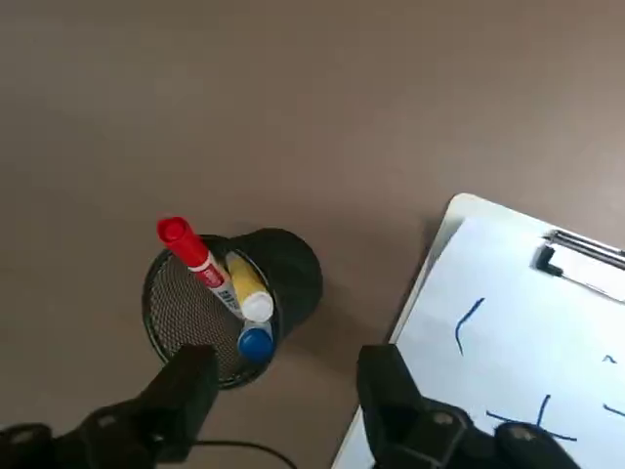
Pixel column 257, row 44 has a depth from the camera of 29.1 centimeters.
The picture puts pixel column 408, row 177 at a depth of 26.8 centimeters.
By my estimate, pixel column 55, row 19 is 34.2 centimeters from the camera.
